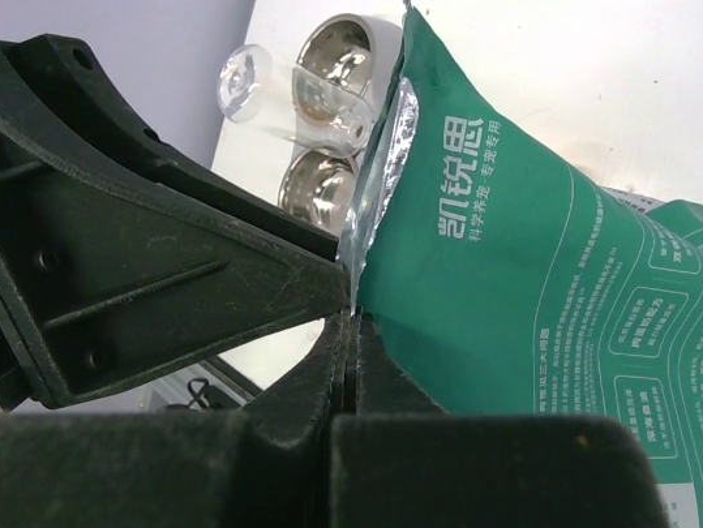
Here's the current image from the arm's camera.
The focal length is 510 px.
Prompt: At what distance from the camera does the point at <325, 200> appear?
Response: 24.2 in.

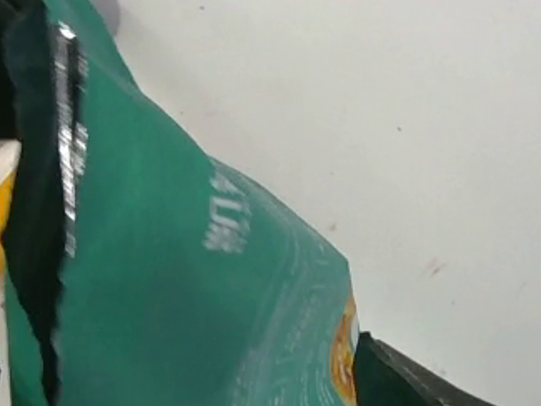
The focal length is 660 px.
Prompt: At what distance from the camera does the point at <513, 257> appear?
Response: 20.2 in.

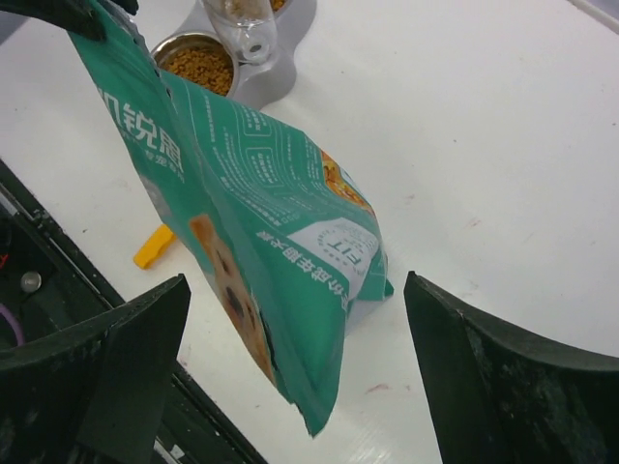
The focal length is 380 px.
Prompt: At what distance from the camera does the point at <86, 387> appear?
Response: 3.2 in.

